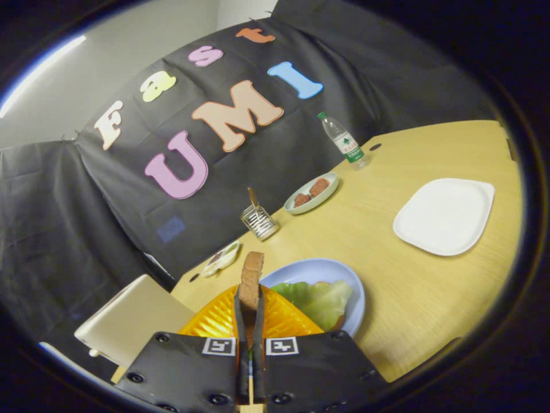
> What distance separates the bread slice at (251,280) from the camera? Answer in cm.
The bread slice at (251,280) sits about 12.0 cm away.
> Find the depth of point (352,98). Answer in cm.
It's about 78.0 cm away.
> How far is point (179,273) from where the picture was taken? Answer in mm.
Approximately 856 mm.
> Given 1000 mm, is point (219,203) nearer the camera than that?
Yes.
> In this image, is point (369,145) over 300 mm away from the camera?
Yes.
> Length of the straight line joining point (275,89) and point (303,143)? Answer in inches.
It's about 14.4 in.
